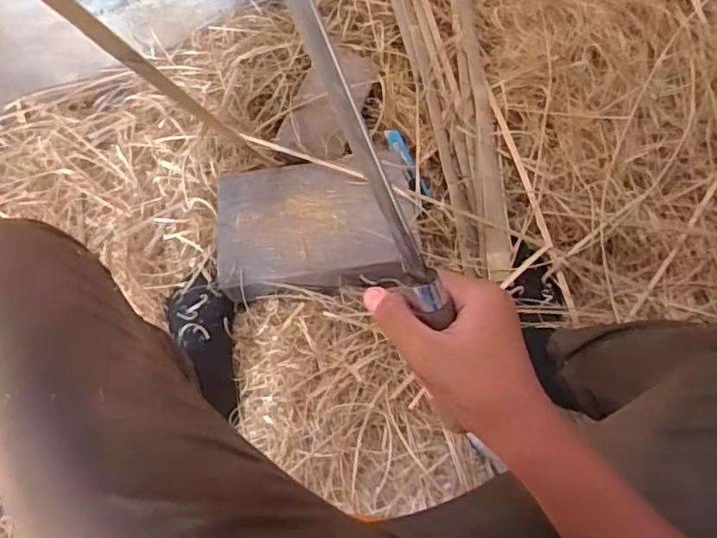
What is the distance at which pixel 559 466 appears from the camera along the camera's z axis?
34.1 cm

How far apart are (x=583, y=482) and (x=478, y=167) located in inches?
22.43

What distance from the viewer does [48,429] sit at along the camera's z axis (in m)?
0.394

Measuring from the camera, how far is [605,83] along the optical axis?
0.813m

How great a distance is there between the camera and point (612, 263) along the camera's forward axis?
33.99 inches

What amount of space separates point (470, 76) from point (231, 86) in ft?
1.240

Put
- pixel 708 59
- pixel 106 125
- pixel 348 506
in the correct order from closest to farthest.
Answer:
pixel 348 506, pixel 708 59, pixel 106 125

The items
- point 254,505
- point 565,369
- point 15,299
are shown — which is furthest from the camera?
point 565,369

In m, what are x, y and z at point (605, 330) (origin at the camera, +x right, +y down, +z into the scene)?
(0.263, 0.063, 0.630)

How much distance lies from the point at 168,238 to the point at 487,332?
613mm

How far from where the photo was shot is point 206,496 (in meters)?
0.426

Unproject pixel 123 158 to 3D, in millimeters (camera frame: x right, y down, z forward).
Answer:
(-377, -178, 893)

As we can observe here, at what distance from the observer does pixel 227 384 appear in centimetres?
79.3

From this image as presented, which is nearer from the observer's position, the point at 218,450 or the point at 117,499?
the point at 117,499

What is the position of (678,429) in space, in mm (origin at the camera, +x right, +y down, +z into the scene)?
(225, 111, 425)

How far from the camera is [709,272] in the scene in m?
0.814

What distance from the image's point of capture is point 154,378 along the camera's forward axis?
0.446 meters

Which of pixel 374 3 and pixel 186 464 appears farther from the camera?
pixel 374 3

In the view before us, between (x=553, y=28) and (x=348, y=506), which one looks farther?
(x=553, y=28)

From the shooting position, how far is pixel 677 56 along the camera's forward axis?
0.792 m

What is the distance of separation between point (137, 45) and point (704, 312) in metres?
0.932

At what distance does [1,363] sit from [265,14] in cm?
72.8

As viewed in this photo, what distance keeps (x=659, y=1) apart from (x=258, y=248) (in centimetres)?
69.0
